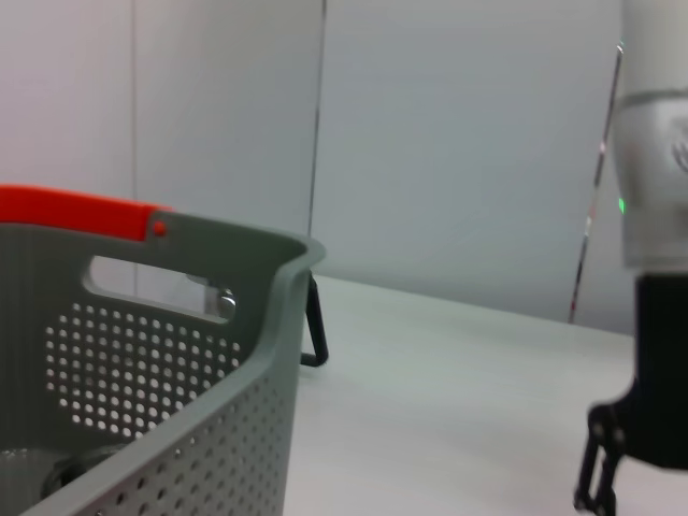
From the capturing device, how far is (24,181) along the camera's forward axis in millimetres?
484

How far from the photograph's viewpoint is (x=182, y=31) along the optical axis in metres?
0.636

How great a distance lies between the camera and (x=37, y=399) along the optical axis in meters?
0.451

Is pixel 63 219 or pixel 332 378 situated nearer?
pixel 63 219

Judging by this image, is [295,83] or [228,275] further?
[295,83]

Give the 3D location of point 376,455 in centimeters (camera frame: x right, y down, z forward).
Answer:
(3.1, 14.8, 50.4)

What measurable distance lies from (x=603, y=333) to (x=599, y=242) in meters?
0.129

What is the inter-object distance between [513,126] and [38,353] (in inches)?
25.87

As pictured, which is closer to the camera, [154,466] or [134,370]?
[154,466]

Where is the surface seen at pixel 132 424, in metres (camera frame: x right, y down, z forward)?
(-0.135, 0.107, 0.437)

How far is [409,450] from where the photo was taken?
0.514 metres

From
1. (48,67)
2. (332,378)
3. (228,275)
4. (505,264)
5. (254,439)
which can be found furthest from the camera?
(505,264)

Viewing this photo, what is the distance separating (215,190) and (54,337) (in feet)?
1.070

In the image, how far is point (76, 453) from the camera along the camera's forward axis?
45.5cm

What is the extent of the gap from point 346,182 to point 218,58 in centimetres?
30.0

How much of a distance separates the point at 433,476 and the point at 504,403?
0.507 ft

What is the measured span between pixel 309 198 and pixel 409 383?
411 mm

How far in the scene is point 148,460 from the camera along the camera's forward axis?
209mm

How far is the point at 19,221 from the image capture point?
0.428 m

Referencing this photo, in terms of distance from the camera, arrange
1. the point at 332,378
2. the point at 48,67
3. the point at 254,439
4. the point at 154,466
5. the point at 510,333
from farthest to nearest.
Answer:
the point at 510,333, the point at 332,378, the point at 48,67, the point at 254,439, the point at 154,466

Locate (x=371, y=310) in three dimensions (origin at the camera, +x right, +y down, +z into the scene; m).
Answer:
(0.045, 0.061, 0.834)

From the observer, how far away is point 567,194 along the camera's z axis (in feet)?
2.868

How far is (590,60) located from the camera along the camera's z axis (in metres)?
0.835
